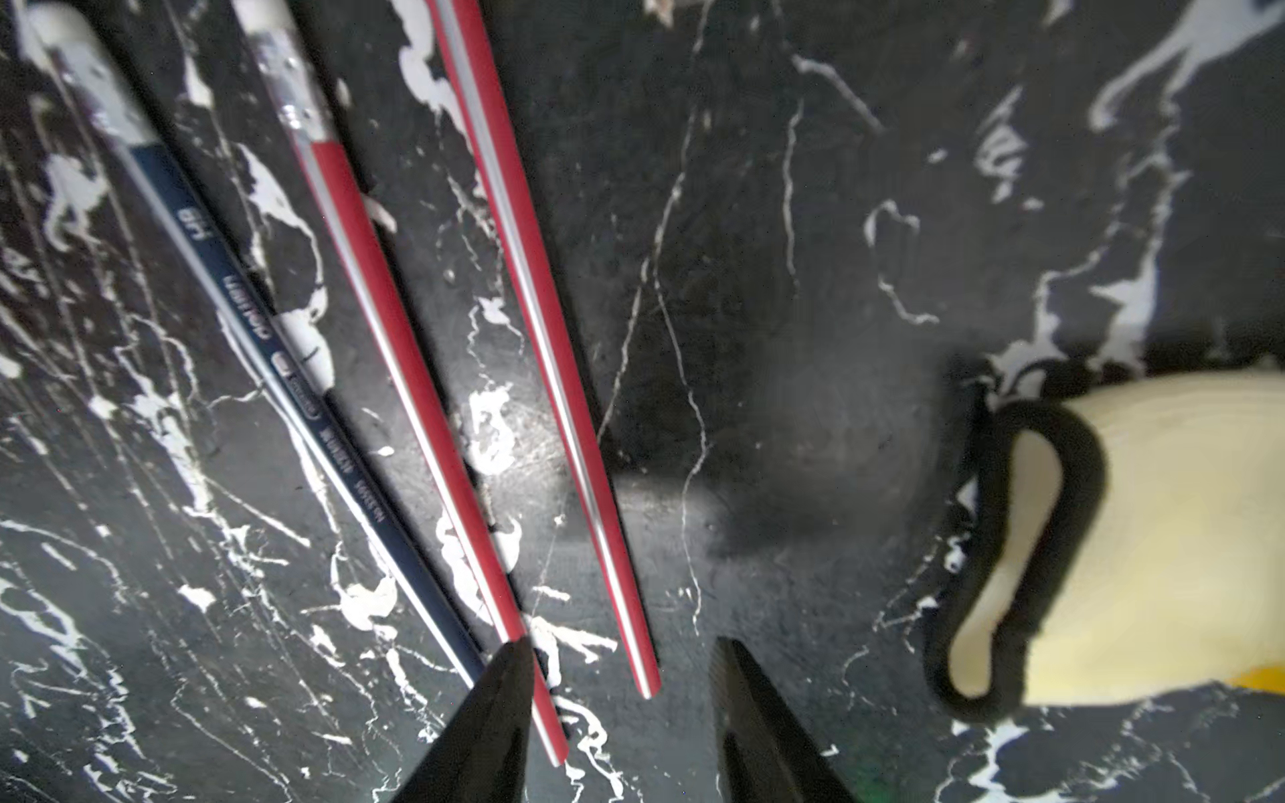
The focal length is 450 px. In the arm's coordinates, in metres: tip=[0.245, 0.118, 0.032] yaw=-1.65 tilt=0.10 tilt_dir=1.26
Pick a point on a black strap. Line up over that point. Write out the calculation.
Black strap: at (1067, 563)
Going straight down, the gripper lands at: (634, 582)
Gap right in the image ≈ 0.076 m
Gap up in the image ≈ 0.032 m
Image right, in the arm's axes = (cos(yaw), sin(yaw)) = (cos(-1.65), sin(-1.65)) = (-0.079, -0.997)
Image up, in the arm's axes = (-sin(yaw), cos(yaw)) = (0.997, -0.079)
Move = gap right * image right + gap up * image up = 0.076 * (-0.079, -0.997) + 0.032 * (0.997, -0.079) = (0.026, -0.078) m
Target = tip + move = (0.245, 0.118) + (0.026, -0.078) = (0.271, 0.040) m
Length of the move = sqrt(0.026^2 + (-0.078)^2) = 0.082 m
Lined up already (within 0.02 m)? 0.082 >= 0.02, so no
